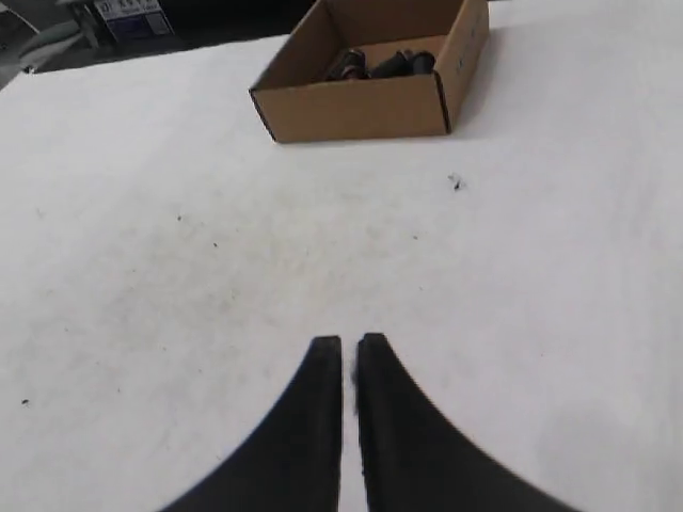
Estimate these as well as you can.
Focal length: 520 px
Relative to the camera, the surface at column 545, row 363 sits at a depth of 0.234 m.
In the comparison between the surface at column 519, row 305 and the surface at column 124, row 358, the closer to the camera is the surface at column 519, row 305.
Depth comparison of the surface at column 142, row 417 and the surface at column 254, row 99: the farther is the surface at column 254, row 99.
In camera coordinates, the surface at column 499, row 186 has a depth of 0.324 m.
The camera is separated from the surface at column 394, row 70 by 0.435 m.
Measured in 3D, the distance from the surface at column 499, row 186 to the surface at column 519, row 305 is 0.092 m.
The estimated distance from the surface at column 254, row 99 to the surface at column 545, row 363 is 0.286 m.
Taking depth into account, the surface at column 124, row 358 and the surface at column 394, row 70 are 0.297 m apart.
